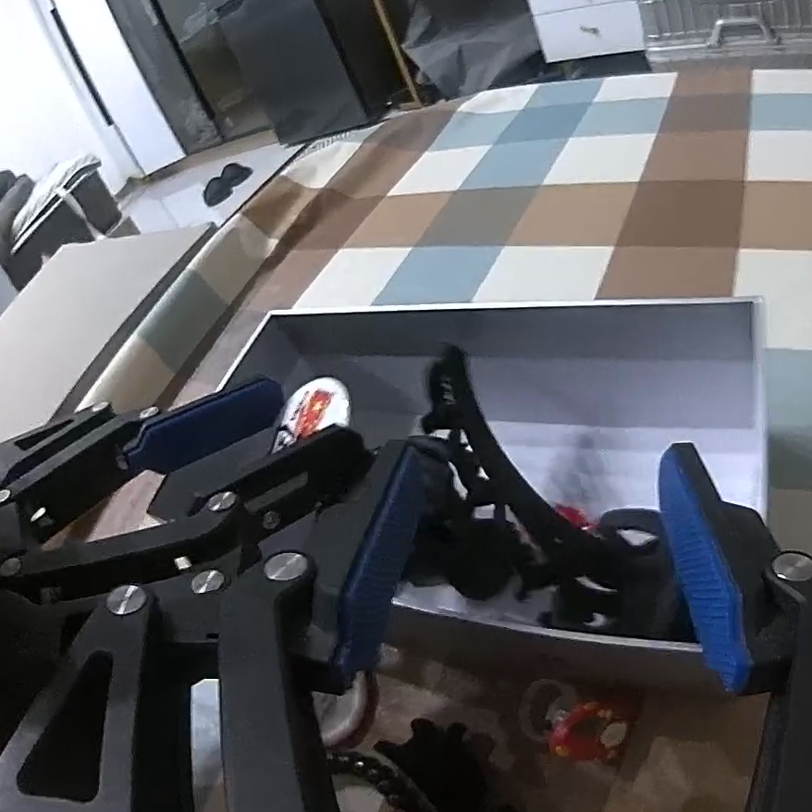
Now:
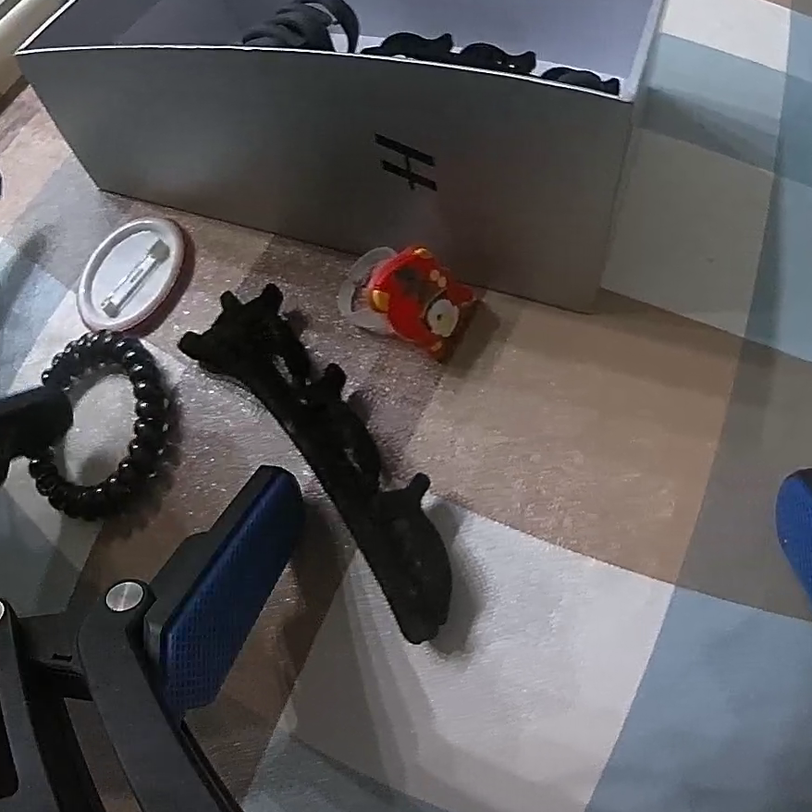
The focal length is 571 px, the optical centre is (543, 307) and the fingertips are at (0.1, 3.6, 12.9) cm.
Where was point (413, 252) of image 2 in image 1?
[583, 708]
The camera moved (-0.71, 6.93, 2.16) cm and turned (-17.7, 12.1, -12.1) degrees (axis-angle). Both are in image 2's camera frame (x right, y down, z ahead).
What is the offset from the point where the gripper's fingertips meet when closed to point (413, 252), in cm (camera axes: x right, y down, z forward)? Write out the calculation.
Match in image 1: (583, 708)
Lens distortion: too large to triangulate
Depth by eye ≈ 11.7 cm
Right of the camera = (x − centre x) × depth ÷ focal length = (413 − 543) × 11.7 ÷ 571 = -2.7 cm
Down from the camera = (y − centre y) × depth ÷ focal length = (252 − 307) × 11.7 ÷ 571 = -1.1 cm
From the fingertips = (right, down, depth) − fingertips = (-2.7, -1.1, 11.7) − (0.1, 3.6, 12.9) = (-2.8, -4.7, -1.2) cm
Would the fingertips close on that exact spot? no
